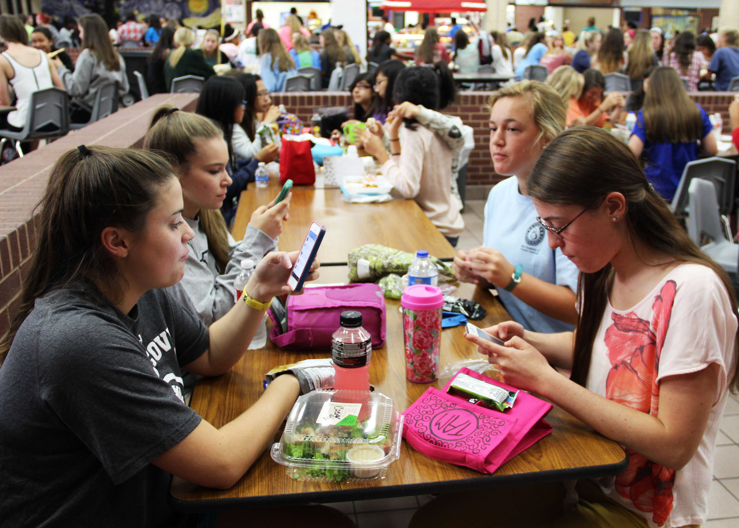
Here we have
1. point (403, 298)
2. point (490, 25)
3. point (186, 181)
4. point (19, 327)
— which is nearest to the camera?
point (19, 327)

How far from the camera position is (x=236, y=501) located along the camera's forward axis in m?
1.11

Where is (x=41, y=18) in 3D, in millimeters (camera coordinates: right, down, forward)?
(-8119, -6066, 14242)

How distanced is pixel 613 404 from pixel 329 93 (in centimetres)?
572

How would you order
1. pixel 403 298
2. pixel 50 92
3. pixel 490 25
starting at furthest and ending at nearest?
1. pixel 490 25
2. pixel 50 92
3. pixel 403 298

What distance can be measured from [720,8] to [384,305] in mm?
20126

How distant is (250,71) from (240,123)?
173 inches

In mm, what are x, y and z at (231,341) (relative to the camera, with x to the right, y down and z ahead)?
(-371, 209, 1545)

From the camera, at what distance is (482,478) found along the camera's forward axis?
1156 millimetres

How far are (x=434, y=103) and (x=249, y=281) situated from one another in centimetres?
230

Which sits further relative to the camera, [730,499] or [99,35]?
[99,35]

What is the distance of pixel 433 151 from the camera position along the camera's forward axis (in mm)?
3279

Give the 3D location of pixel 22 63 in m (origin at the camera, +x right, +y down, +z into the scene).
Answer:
(-3.49, -2.01, 5.79)

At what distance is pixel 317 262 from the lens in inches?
66.6

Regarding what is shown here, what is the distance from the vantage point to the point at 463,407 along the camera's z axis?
1330mm

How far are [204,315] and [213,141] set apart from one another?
2.08ft

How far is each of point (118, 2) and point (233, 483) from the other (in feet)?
76.1

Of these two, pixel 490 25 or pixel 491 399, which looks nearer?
pixel 491 399

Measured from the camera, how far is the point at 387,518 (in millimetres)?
2232

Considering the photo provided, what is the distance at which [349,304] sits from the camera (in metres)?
1.65

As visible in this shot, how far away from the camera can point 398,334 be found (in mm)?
1815

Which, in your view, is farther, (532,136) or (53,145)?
(53,145)

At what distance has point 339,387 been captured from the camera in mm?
1387
